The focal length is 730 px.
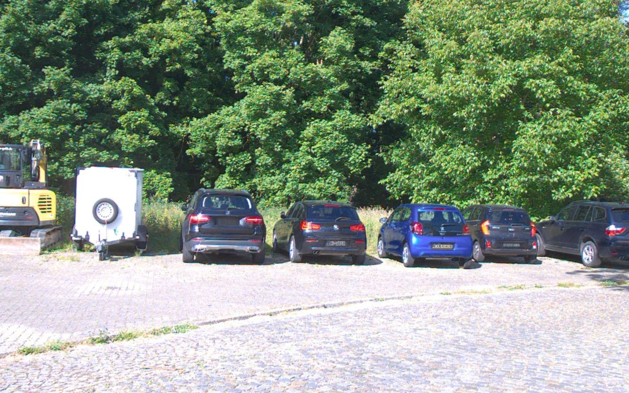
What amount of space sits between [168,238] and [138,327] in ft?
41.1

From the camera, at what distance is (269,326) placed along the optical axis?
895cm

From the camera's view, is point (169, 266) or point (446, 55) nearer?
point (169, 266)

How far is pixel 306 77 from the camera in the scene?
1155 inches

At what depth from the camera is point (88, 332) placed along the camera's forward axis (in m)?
8.29

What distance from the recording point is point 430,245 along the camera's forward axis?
1719 centimetres

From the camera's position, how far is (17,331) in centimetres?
840

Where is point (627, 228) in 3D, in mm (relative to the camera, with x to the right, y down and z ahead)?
(7970, 783, 18859)

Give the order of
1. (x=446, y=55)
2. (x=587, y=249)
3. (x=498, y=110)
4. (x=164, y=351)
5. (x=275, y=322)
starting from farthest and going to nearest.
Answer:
(x=498, y=110), (x=446, y=55), (x=587, y=249), (x=275, y=322), (x=164, y=351)

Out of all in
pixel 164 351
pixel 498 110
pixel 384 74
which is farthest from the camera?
pixel 384 74

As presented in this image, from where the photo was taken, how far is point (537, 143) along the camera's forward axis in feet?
83.0

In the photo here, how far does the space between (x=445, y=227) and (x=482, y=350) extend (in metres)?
9.71

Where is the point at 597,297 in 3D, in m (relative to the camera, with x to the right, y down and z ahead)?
(4.93, 1.67, 12.89)

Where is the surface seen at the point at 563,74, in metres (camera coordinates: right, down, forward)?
(8.58, -4.03, 25.53)

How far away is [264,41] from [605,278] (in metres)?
17.6

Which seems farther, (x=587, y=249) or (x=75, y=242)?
(x=587, y=249)

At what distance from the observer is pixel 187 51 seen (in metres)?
29.0

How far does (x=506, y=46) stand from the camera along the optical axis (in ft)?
85.3

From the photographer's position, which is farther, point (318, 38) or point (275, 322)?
point (318, 38)

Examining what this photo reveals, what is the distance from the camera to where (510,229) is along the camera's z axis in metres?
19.1

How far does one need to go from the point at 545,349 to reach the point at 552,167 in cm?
1921

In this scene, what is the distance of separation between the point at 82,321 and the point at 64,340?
1.30 metres

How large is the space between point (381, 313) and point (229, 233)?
6.46 meters
